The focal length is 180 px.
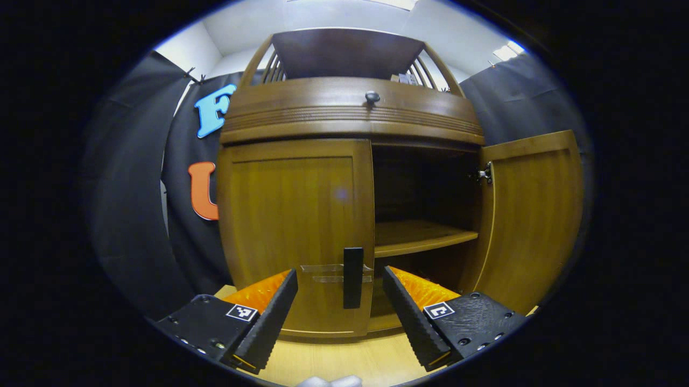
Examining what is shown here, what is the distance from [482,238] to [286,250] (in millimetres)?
392

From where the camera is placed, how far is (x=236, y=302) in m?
0.074

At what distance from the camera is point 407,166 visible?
1.988 feet

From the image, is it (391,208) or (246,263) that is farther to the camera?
(391,208)

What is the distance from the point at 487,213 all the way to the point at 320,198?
335 mm

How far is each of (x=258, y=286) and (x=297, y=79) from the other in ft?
1.201

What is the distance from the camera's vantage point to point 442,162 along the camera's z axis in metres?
0.432

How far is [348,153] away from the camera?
0.849 ft

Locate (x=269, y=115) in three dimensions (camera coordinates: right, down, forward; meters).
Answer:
(-0.122, -0.156, 0.244)

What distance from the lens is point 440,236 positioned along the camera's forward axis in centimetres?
31.7

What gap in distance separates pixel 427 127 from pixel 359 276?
1.012 feet

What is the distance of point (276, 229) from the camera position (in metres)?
0.253

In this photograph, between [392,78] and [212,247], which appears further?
[212,247]

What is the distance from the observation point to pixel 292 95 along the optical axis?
0.249 meters

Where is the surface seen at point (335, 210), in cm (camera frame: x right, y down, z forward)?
(-1.0, 2.4, 25.9)

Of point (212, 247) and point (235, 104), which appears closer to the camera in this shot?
point (235, 104)

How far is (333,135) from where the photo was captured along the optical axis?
256mm

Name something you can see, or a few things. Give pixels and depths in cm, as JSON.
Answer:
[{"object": "dark vertical handle", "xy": [352, 277], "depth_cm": 23.8}, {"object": "round knob", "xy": [371, 97], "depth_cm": 23.7}, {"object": "wooden shoe cabinet", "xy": [349, 112], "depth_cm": 25.2}, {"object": "inner shelf", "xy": [420, 236], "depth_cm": 33.7}]
